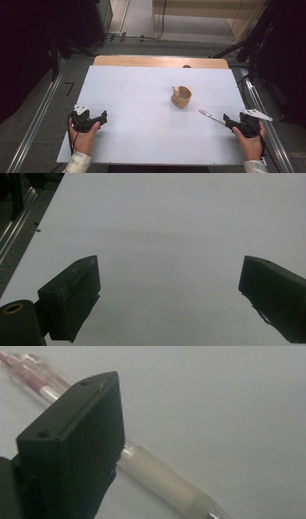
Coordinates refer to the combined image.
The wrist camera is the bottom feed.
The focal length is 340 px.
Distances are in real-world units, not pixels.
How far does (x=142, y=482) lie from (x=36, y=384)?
7.6cm

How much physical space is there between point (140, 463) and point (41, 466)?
0.077 metres

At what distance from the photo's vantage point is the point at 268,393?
155mm

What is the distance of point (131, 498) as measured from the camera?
0.145 meters

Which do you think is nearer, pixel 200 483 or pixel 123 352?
pixel 200 483

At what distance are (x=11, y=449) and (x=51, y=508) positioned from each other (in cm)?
9.5

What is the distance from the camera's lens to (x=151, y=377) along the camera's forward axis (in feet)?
0.556

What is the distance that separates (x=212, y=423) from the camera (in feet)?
0.503

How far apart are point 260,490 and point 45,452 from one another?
0.303ft

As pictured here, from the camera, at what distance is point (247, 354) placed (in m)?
0.166

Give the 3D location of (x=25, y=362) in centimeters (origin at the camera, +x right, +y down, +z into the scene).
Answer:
(-6.4, -3.7, 18.6)

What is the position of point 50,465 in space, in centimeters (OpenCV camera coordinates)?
(-2.0, 0.6, 7.5)

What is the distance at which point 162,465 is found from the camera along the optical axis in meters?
0.148

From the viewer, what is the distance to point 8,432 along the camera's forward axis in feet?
0.555

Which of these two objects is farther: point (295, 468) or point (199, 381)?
point (199, 381)

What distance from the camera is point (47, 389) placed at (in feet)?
0.576
